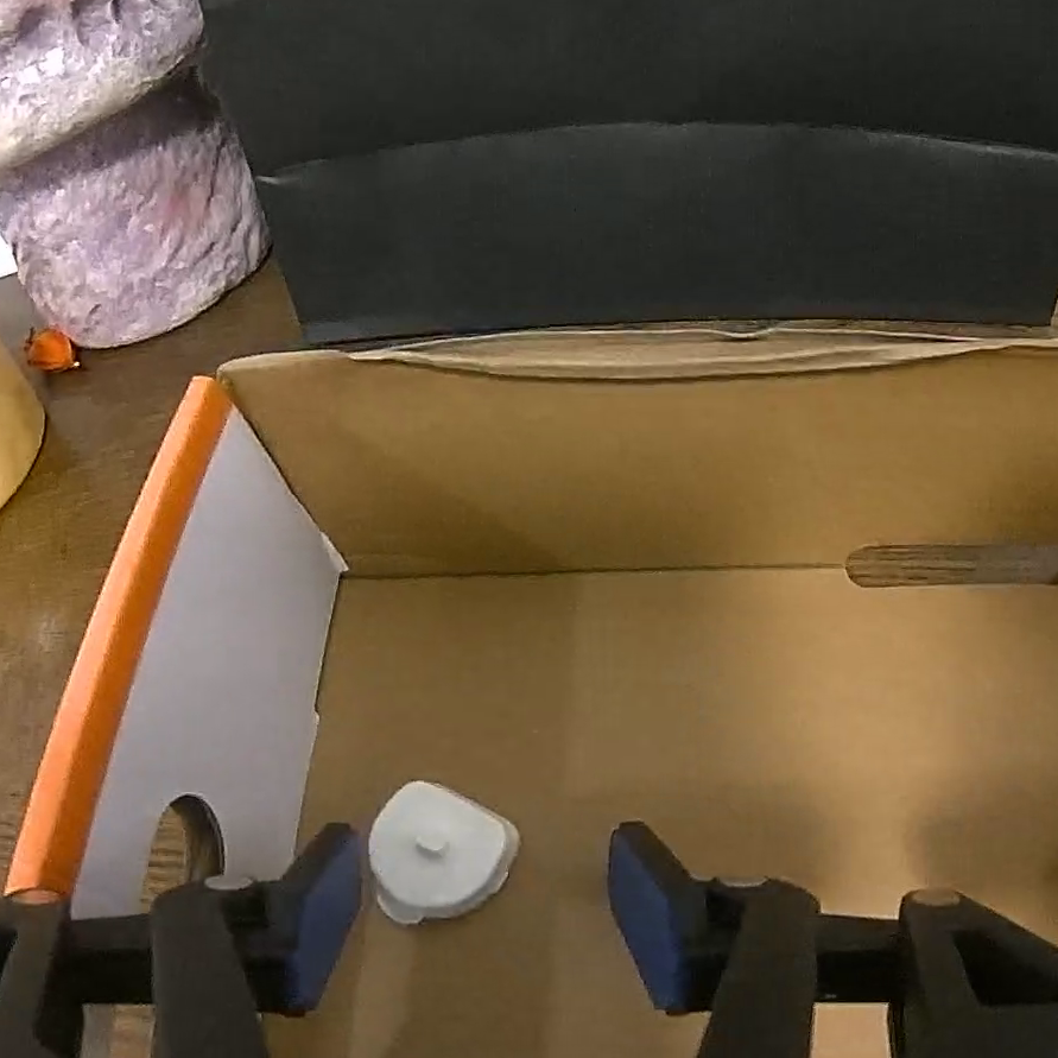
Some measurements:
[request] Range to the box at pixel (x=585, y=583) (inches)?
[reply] Roughly 8.4 in
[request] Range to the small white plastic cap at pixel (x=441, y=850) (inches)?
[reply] Roughly 6.9 in
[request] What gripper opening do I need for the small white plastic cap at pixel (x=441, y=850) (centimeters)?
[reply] Roughly 2.9 cm
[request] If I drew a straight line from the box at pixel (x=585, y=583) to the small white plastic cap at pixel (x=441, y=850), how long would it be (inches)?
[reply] Roughly 3.0 in
